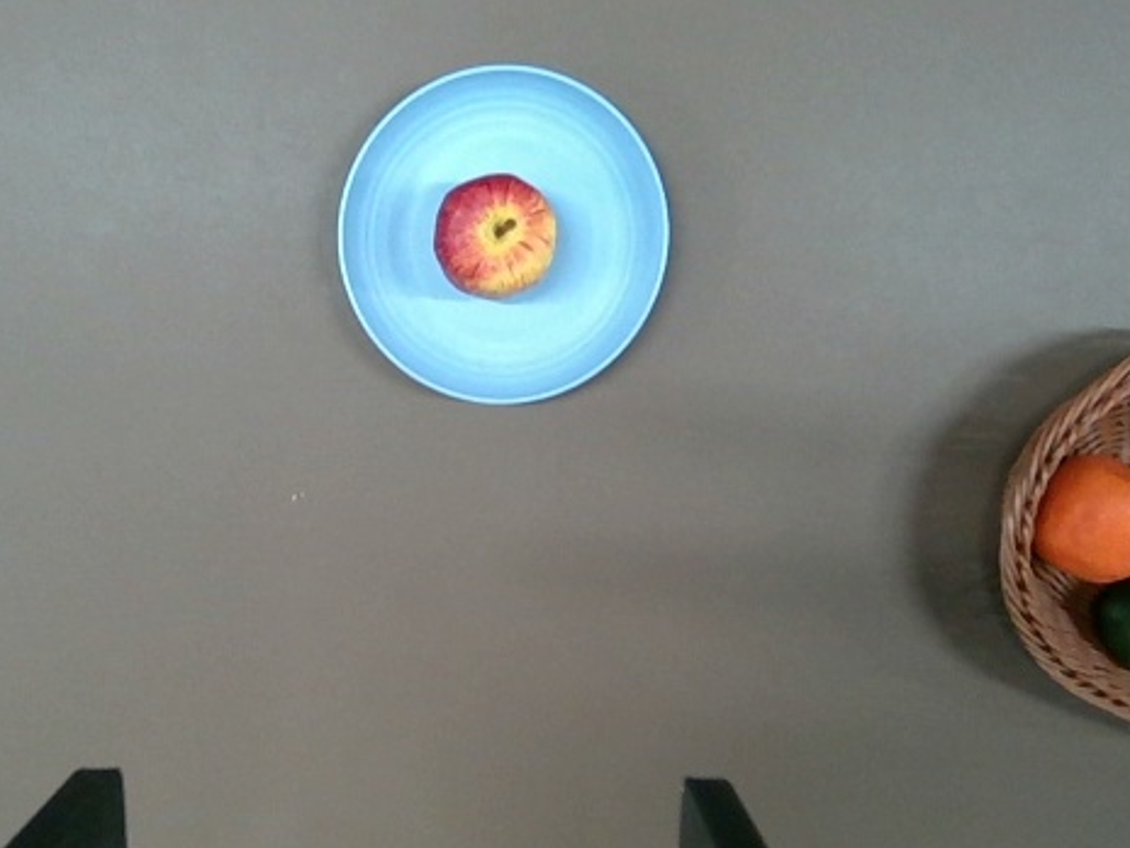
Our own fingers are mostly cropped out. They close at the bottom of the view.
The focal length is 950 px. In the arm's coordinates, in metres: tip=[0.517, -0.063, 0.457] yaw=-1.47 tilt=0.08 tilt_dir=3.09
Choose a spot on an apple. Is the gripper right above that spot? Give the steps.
Apple: pixel (500, 235)
Spot straight below the gripper: (456, 450)
Error right in the picture ≈ 0.029 m
Error up in the picture ≈ 0.132 m
Picture right, in the arm's axes = (cos(yaw), sin(yaw)) = (cos(-1.47), sin(-1.47)) = (0.101, -0.995)
Picture up, in the arm's axes = (-sin(yaw), cos(yaw)) = (0.995, 0.101)
Move = error right × picture right + error up × picture up = 0.029 × (0.101, -0.995) + 0.132 × (0.995, 0.101) = (0.134, -0.016) m
Goal = tip + move = (0.517, -0.063) + (0.134, -0.016) = (0.651, -0.079) m
Length of the move = √(0.134² + (-0.016)²) = 0.135 m
Lined up (within 0.02 m)? 0.135 ≥ 0.02, so no
